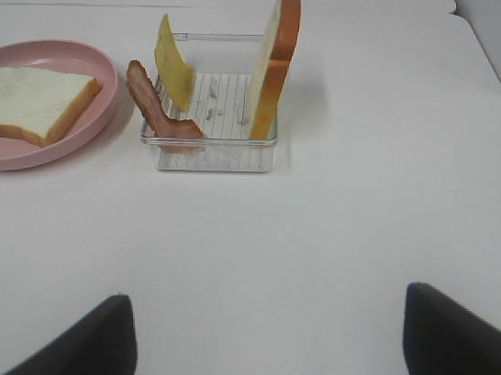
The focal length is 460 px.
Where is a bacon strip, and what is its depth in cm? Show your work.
Pixel: (143, 92)
Edge pixels: (126, 75), (184, 138)
Span in the image = √((184 - 126)² + (138 - 75)²) = 86 px
Real span ≈ 7.9 cm
Distance = focal length · real span / span in the image = 460 · 7.9 / 86 = 42.3 cm
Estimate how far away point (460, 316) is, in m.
0.097
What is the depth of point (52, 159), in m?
0.472
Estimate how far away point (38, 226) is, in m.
0.430
